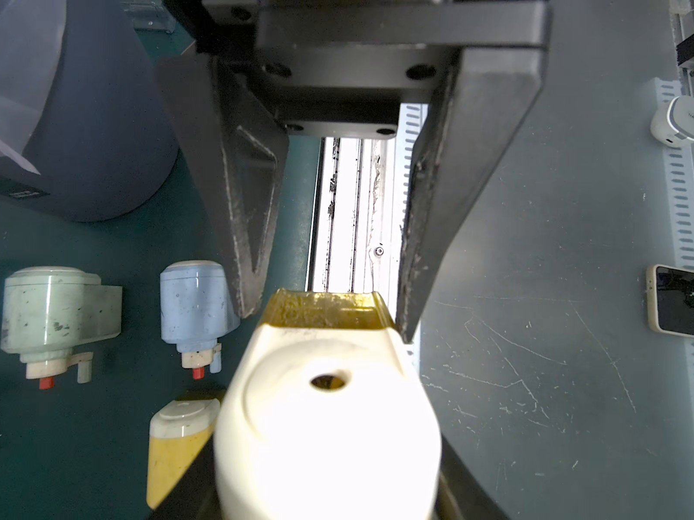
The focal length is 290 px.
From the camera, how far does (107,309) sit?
269 mm

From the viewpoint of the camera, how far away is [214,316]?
239mm

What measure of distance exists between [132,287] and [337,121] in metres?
0.307

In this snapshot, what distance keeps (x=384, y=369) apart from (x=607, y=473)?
0.450 metres

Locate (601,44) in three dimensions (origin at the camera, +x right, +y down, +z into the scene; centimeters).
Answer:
(35.9, -28.8, 43.8)

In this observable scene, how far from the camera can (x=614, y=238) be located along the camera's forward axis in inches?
15.68

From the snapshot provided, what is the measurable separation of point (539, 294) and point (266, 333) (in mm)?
389

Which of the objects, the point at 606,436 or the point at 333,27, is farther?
the point at 606,436

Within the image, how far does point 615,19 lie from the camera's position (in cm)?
44.9

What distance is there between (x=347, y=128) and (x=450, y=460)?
0.109 m

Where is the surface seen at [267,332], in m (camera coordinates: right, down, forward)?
(-0.021, 0.018, 0.075)

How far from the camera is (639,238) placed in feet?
1.326

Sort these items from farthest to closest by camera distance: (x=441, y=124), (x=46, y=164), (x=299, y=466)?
(x=46, y=164), (x=441, y=124), (x=299, y=466)

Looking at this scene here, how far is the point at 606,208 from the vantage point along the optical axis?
40.3cm

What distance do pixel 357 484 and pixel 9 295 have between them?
310 millimetres

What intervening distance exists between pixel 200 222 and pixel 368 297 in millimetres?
290

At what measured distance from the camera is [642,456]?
0.367 m

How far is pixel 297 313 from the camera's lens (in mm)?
84

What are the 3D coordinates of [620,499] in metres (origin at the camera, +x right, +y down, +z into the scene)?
(0.298, 0.247, 0.356)

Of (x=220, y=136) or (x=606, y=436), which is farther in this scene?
(x=606, y=436)

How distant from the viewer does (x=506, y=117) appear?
0.075 metres

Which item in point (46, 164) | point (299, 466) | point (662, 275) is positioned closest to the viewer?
point (299, 466)

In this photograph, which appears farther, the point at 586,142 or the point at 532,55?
the point at 586,142
